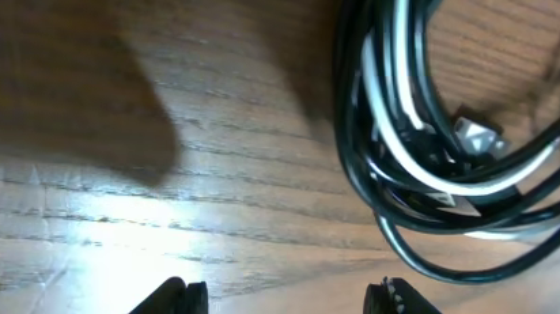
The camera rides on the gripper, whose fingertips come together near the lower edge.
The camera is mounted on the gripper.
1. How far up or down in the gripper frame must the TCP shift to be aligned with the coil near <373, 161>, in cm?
up by 1.8 centimetres
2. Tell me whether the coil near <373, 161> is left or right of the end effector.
right
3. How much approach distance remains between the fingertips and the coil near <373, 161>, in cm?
approximately 3.3 centimetres
